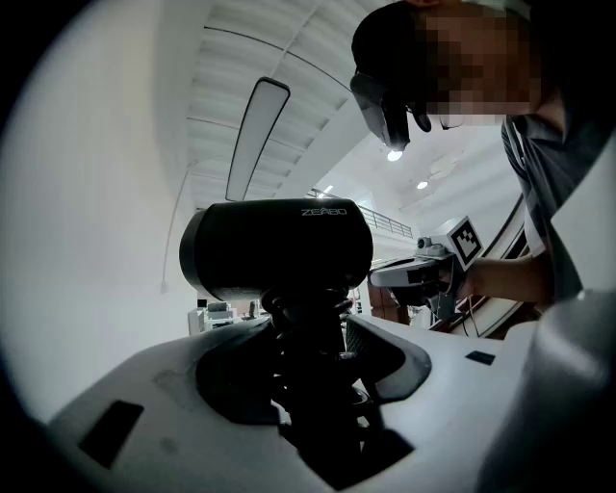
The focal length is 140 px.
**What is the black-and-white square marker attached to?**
It is on the device held at the person's hand.

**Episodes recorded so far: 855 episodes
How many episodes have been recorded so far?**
So far, 855 episodes have been recorded.

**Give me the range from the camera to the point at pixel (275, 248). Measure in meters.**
0.10

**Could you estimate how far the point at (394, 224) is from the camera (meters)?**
5.90

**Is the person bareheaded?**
No, the person is wearing a dark cap.

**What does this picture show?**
A fisheye view of a bright indoor space, with a black cylindrical device on a mount in front and a person on the right holding a piece of equipment with a black-and-white square marker.

